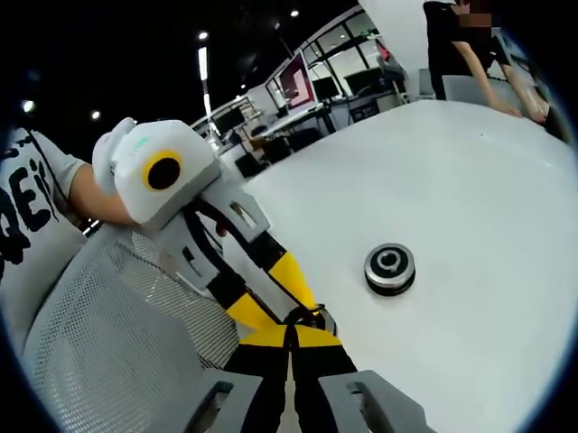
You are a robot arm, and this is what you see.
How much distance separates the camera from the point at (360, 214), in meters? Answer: Depth: 0.219 m.
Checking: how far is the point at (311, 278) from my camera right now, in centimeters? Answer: It's roughly 18.2 cm from the lens.
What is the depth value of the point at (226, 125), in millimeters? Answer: 2691 mm or so.
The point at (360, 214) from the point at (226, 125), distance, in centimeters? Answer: ~321.7 cm
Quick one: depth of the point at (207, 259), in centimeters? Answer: It's roughly 12.5 cm from the lens.
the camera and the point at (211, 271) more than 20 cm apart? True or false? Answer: False
